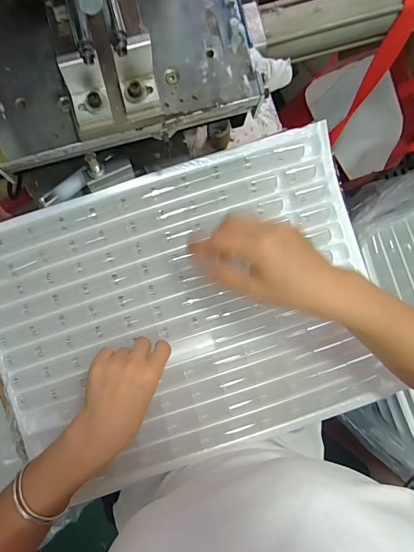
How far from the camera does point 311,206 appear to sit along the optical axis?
439 millimetres

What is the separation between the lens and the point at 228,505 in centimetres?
19.9

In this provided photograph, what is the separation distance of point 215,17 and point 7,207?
1.203 feet

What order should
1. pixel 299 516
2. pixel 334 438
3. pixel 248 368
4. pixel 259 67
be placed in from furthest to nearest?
1. pixel 334 438
2. pixel 248 368
3. pixel 259 67
4. pixel 299 516

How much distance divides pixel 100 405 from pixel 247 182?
0.990 ft

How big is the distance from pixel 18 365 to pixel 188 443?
0.225 metres

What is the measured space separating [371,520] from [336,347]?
239 millimetres

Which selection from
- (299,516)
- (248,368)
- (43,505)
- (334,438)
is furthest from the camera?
(334,438)

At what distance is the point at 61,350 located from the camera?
368 millimetres

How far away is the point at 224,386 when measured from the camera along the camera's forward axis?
38.5 centimetres

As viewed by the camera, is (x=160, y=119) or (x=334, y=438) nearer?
(x=160, y=119)

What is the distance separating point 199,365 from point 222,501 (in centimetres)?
19.0

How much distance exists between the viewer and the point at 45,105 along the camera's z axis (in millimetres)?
318

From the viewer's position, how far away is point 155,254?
0.403 meters

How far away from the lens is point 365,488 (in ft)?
0.651

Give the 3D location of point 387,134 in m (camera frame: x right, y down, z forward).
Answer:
(0.342, -0.262, 0.740)

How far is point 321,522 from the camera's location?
0.177m

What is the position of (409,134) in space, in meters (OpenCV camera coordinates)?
(0.370, -0.251, 0.715)

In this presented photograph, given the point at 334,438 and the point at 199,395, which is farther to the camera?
the point at 334,438

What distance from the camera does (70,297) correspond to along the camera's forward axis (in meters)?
0.380

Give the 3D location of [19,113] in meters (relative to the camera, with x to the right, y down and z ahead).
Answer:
(-0.175, -0.147, 0.315)

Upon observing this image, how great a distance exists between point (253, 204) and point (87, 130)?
0.198m

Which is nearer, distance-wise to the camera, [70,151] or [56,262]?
[70,151]
